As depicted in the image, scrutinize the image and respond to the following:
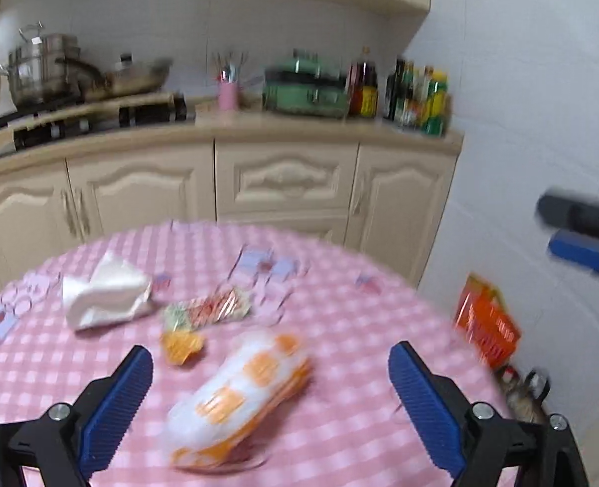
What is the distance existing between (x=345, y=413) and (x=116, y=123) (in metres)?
0.973

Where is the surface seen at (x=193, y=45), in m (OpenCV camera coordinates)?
(-0.402, -0.810, 0.995)

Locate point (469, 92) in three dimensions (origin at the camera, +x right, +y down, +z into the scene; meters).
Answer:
(0.594, -0.521, 0.849)

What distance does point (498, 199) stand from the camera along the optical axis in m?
0.822

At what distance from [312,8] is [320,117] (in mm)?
643

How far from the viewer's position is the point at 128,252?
0.344 m

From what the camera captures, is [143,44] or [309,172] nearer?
[309,172]

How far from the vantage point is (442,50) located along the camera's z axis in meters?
0.905

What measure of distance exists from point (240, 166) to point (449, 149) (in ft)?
2.309

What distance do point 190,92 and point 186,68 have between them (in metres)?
0.107

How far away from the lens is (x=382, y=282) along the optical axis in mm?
343

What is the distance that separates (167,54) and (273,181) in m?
0.758

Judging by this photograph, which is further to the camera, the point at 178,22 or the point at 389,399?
the point at 178,22

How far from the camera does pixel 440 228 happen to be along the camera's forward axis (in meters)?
1.100

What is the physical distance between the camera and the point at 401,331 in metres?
0.277

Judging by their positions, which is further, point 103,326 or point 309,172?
point 309,172

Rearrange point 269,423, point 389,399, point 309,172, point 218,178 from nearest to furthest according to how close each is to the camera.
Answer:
point 269,423 → point 389,399 → point 218,178 → point 309,172

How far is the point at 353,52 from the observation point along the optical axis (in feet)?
3.928

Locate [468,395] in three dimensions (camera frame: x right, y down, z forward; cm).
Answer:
(14.9, 12.5, 21.1)

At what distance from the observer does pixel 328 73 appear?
0.815 m

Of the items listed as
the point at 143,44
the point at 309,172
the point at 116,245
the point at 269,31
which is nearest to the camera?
the point at 116,245

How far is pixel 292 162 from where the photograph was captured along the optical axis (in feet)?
2.672

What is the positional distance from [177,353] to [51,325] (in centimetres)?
14.9
